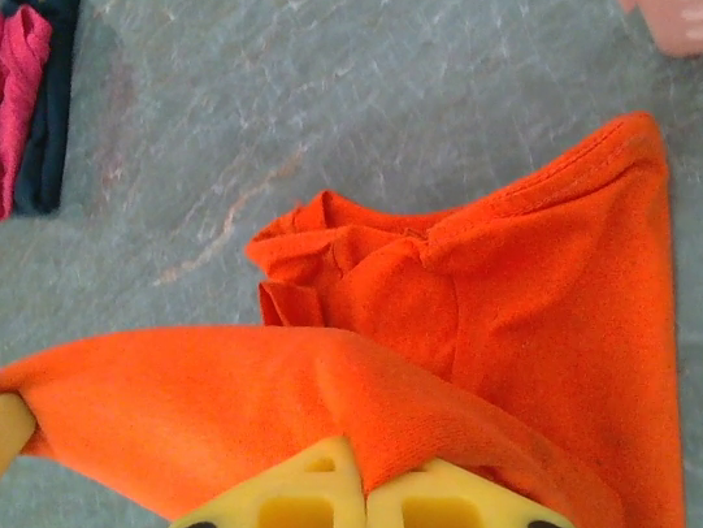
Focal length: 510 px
i need the depth for the point at 134,464
No need to be exact. Write numbers in words.
Fourteen centimetres.
i need the depth for the point at 619,109
No need to be exact. Write numbers in words.
Twenty centimetres.
i need the depth for the point at 602,467
No need to be exact. Write numbers in words.
Eighteen centimetres.
i need the depth for the point at 646,481
No need to be exact. Write numbers in words.
Seventeen centimetres.
i need the depth for the point at 370,40
No need to be exact. Write numbers in words.
Twenty-eight centimetres.
i need the depth for the point at 135,412
No need to be exact. Write numbers in words.
Fourteen centimetres.
